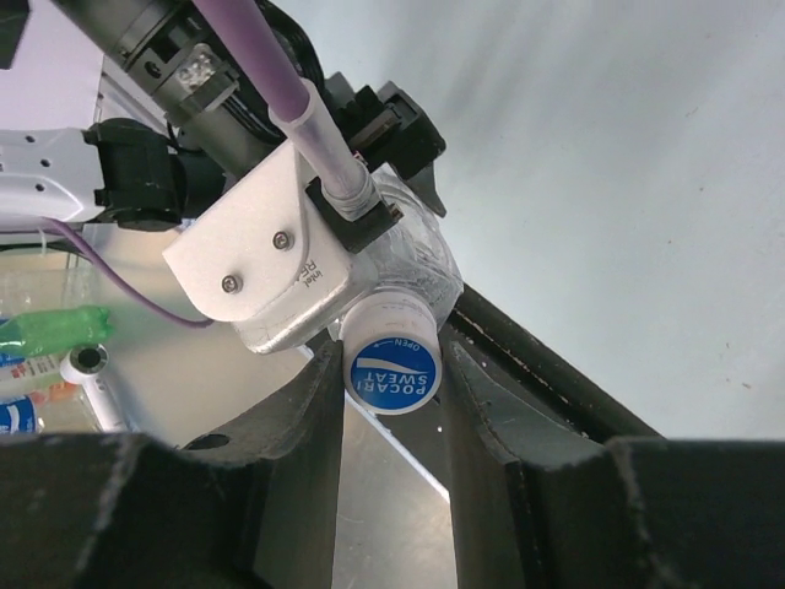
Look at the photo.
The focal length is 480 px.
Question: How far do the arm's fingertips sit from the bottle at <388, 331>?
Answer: 2.1 cm

